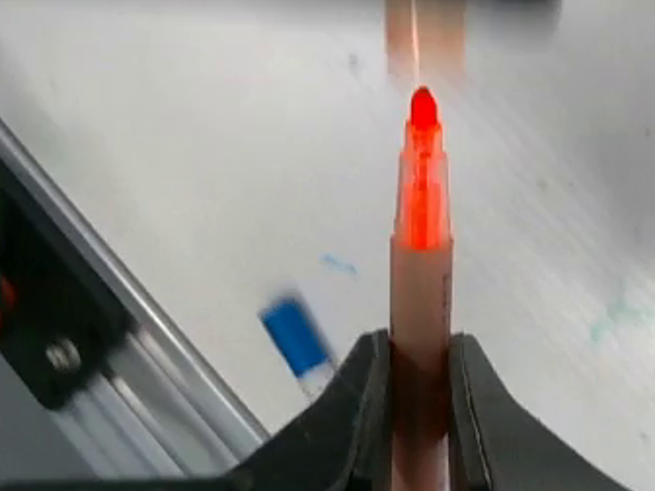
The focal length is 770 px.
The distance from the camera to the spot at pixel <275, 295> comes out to 12.9 inches.
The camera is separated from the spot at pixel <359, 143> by 11.8 inches.
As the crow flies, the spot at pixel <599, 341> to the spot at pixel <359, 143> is 4.6 inches.
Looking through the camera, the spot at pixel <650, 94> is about 9.5 inches away.
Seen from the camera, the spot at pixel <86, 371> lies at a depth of 14.8 inches.
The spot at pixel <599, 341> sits 10.3 inches from the camera.
